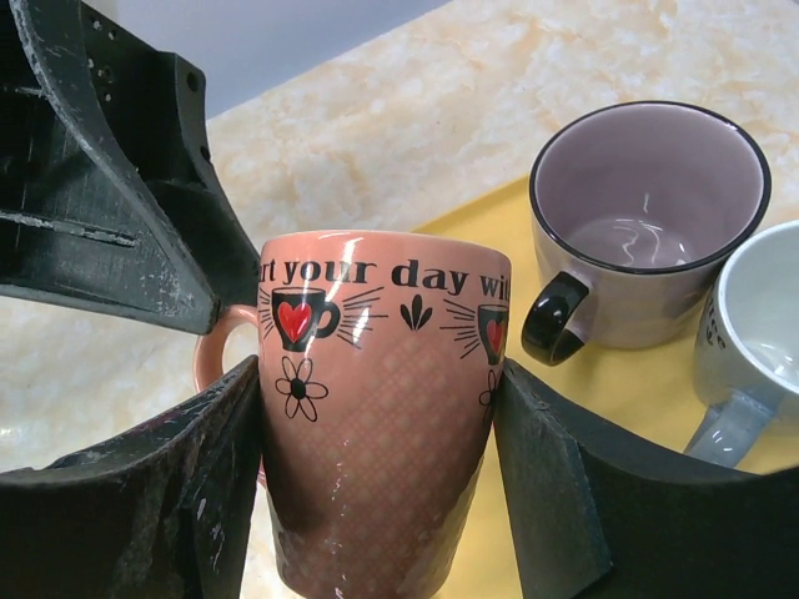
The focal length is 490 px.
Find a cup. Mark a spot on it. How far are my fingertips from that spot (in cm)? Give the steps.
Where the fingertips would meet: pixel (387, 370), depth ≈ 14.9 cm
Cup: pixel (647, 190), depth ≈ 24.2 cm
Forward = object depth − fingertip depth = 24.2 − 14.9 = 9.3 cm
Right of the fingertips ≈ 12.7 cm
Down from the fingertips ≈ -7.7 cm
Total distance = √(forward² + right² + down²) = √(9.3² + 12.7² + (-7.7)²) = 17.5 cm
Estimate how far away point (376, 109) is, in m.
0.393
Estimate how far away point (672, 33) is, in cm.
34.7
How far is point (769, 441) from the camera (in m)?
0.217
